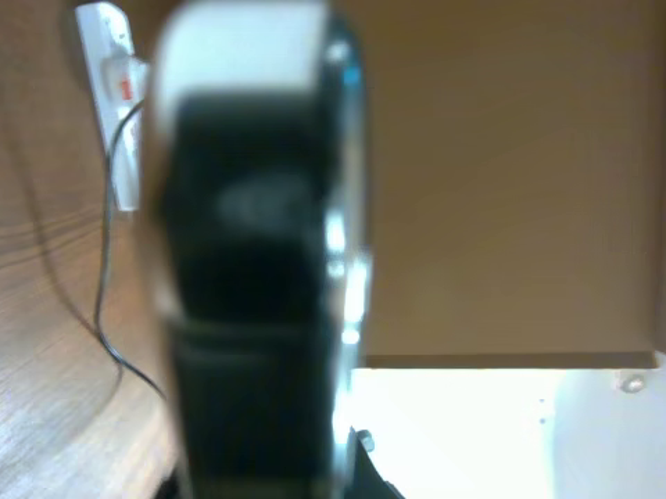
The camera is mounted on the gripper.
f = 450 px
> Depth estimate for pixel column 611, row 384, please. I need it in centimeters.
From the viewpoint of this photo, pixel column 611, row 384 is 265.7 cm away.
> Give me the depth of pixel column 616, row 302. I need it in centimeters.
In this image, the depth of pixel column 616, row 302 is roughly 85.6 cm.
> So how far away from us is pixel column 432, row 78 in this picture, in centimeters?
Pixel column 432, row 78 lies at roughly 78.2 cm from the camera.
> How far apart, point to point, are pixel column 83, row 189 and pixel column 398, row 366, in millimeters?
The estimated distance from pixel column 398, row 366 to pixel column 83, row 189 is 701 mm.
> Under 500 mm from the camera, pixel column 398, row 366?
no
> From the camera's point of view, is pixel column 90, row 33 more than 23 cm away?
yes
